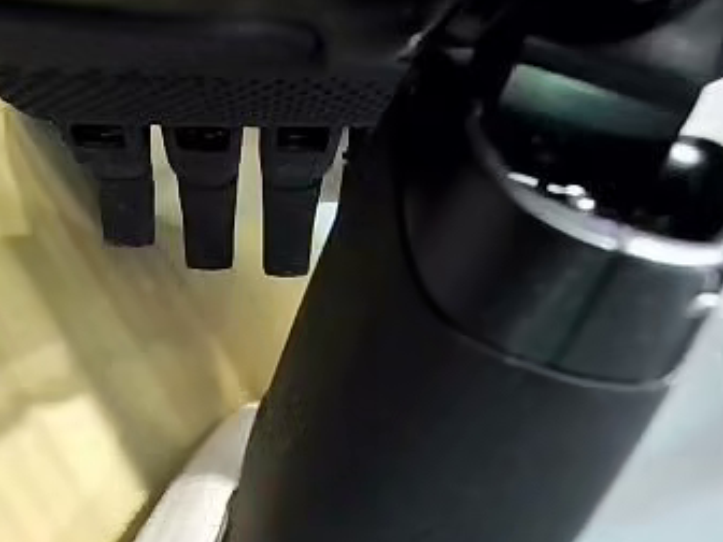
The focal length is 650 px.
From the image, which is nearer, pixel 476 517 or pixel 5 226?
pixel 476 517

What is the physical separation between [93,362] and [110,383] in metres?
0.01

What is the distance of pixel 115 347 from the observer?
24.0 centimetres

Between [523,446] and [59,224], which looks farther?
[59,224]

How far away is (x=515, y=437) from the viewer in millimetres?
66

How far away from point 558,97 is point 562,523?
1.73 inches

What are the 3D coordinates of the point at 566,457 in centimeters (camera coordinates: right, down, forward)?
(1.9, 1.8, 6.7)

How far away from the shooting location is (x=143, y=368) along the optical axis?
24.9 centimetres

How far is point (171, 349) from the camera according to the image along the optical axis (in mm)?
267

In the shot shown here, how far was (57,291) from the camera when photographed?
0.739 feet

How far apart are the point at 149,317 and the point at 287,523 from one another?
0.20m

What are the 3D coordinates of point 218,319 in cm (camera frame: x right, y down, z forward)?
(-6.7, 2.3, 30.2)

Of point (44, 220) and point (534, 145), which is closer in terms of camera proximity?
point (534, 145)

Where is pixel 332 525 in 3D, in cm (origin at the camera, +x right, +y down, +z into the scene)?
(-0.4, 2.9, 7.6)

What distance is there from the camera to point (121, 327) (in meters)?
0.25

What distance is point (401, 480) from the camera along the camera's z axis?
0.07 meters

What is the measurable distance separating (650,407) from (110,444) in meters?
0.19

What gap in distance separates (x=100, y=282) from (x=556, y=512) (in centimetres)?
21.5

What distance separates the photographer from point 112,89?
0.08 m

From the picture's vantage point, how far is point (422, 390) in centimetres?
6.5
